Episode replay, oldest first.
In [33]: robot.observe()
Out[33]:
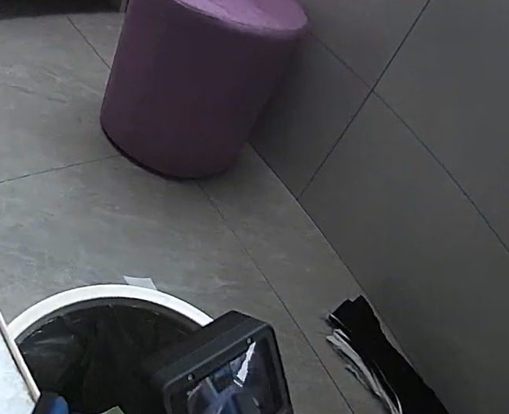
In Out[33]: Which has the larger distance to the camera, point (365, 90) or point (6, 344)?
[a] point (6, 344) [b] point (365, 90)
b
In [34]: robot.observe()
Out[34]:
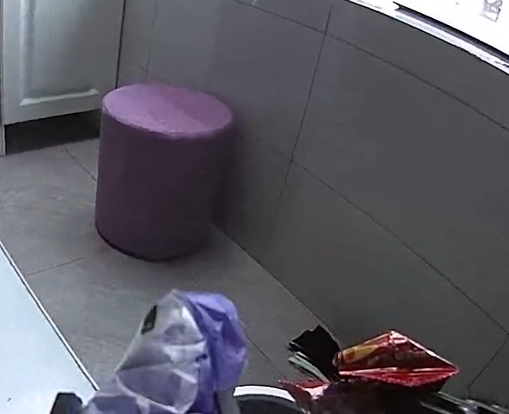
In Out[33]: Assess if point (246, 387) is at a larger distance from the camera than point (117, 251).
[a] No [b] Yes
a
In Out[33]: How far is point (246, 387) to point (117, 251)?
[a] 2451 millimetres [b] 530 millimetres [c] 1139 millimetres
b
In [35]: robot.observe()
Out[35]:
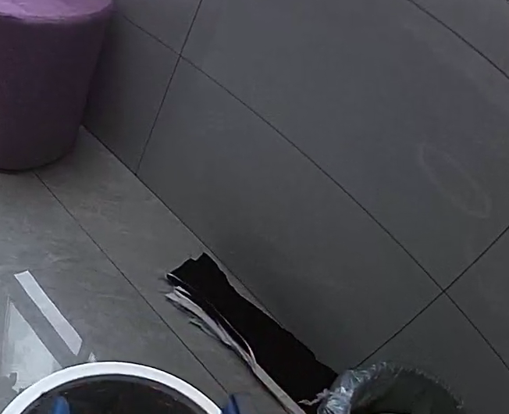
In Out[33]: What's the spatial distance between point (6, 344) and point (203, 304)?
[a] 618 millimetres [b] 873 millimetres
a
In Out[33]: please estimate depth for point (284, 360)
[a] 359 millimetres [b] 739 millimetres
b
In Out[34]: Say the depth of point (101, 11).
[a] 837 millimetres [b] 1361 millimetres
b
